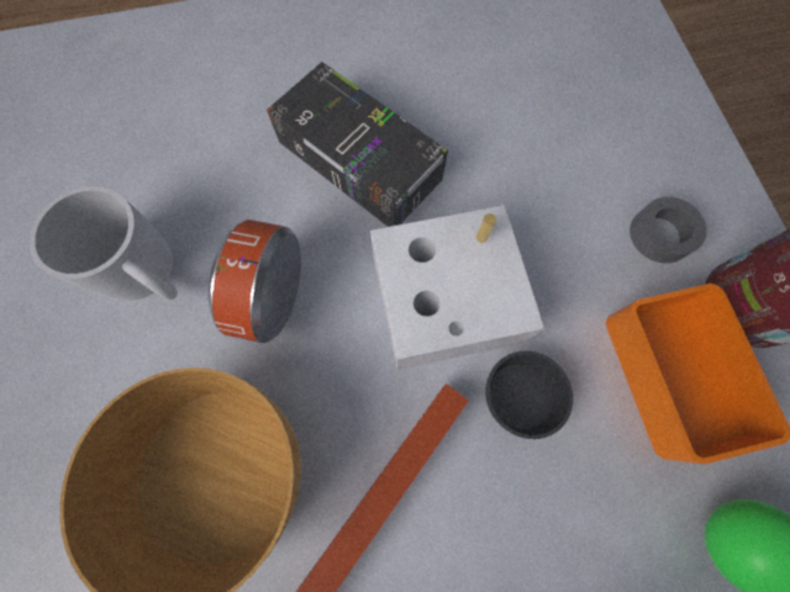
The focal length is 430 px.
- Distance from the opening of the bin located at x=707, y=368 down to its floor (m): 0.04
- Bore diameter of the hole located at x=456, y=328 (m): 0.01
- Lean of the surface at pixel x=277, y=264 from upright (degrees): 0
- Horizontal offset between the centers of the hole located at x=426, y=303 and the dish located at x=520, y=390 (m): 0.09
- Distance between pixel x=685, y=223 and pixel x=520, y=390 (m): 0.20
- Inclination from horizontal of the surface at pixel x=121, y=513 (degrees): 80
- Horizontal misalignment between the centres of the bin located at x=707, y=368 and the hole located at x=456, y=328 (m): 0.18
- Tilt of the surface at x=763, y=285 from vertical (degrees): 0
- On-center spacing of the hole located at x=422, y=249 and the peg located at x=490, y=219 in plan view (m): 0.04
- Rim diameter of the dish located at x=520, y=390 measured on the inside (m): 0.06
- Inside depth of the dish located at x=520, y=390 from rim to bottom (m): 0.02
